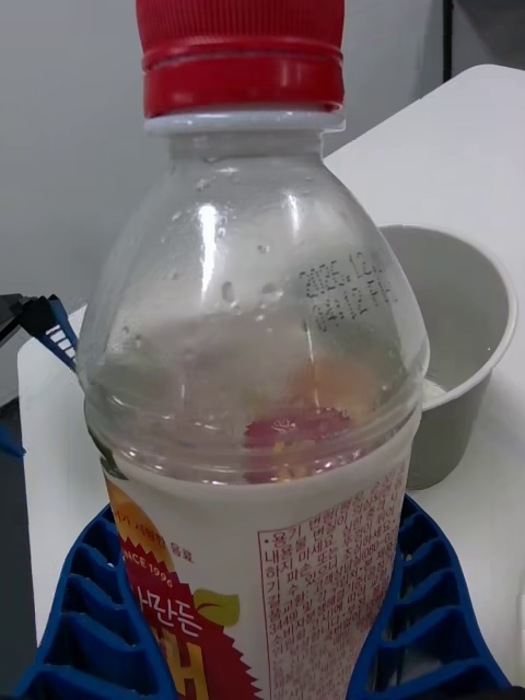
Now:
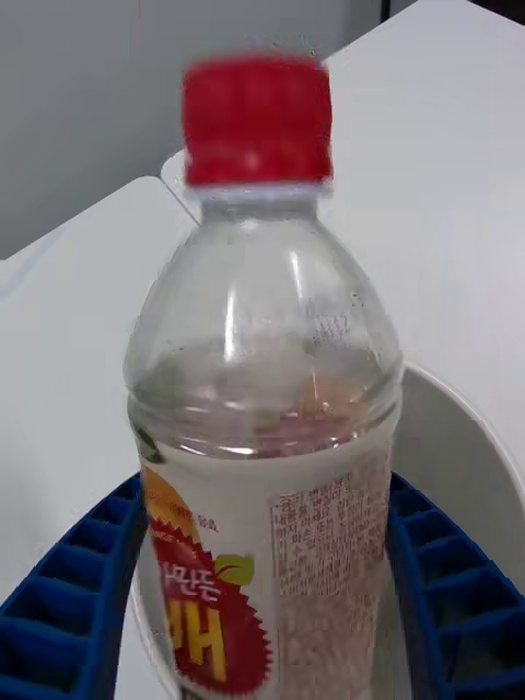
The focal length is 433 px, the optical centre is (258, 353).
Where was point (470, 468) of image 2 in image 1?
[481, 291]
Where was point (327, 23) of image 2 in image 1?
[394, 106]
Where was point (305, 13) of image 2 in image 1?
[375, 99]
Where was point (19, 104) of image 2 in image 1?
[155, 174]
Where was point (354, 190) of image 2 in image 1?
[413, 198]
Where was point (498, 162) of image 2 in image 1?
out of view
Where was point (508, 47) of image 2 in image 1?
out of view
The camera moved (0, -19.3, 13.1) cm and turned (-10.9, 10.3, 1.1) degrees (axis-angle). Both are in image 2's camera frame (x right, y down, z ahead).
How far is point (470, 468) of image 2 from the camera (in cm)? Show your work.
In image 1: (481, 291)
Lens distortion: small
With the camera's turn undone = (481, 291) rotated by (10.9, -10.3, -1.1) degrees = (395, 208)
Parallax in y = 208 - 468 = -260 px
Pixels from centre = 208 - 353 = -145 px
Depth = (focal length * move down - pixels from centre * move ahead) / parallax = (433 * (-19.3) - (-145) * 13.1) / (-260) = (-8356.9 - (-1899.5)) / (-260) = -6457.4 / (-260) = 24.8 cm
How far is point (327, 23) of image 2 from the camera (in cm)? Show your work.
In image 1: (394, 106)
Lens distortion: too large to triangulate
Depth by eye: about 125.5 cm
